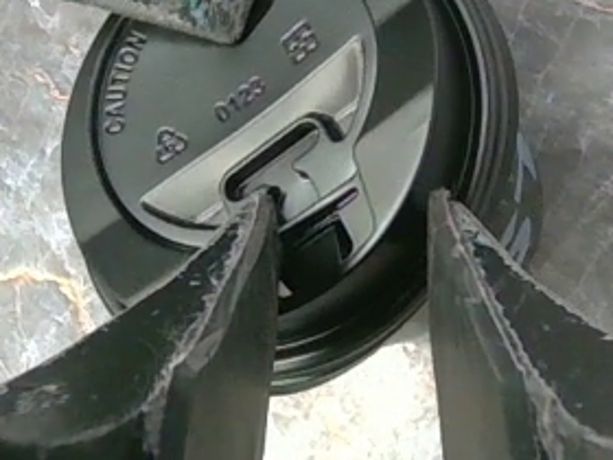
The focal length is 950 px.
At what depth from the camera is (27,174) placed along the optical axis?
0.33 meters

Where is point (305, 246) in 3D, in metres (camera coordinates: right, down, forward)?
(0.000, 0.002, 0.158)

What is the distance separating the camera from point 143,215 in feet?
0.56

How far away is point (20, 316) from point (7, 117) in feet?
0.24

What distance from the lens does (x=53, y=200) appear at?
32.3 centimetres

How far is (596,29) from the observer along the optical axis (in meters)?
0.25

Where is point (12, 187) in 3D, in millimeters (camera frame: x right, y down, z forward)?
(-101, -16, 333)

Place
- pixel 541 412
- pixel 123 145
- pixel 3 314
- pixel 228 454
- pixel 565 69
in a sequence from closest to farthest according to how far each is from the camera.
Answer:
pixel 541 412 < pixel 228 454 < pixel 123 145 < pixel 565 69 < pixel 3 314

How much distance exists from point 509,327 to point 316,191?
69 mm

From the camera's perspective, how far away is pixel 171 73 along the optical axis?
0.585 feet

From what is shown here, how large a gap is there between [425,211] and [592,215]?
0.10 meters

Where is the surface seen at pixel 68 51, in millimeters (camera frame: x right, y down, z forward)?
(-83, -63, 334)

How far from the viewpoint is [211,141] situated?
17.1 centimetres

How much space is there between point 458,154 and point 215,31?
0.05 meters

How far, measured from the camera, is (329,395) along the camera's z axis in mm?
264

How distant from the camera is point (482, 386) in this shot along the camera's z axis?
103 millimetres

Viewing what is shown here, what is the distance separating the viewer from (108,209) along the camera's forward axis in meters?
0.17

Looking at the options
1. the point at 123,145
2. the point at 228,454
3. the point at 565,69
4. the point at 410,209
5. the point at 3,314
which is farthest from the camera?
the point at 3,314

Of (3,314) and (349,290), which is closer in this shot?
(349,290)

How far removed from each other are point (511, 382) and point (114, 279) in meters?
0.10

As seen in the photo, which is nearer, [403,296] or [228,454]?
[228,454]

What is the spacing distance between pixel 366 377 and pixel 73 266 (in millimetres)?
110

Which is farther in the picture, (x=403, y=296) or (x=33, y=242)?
(x=33, y=242)
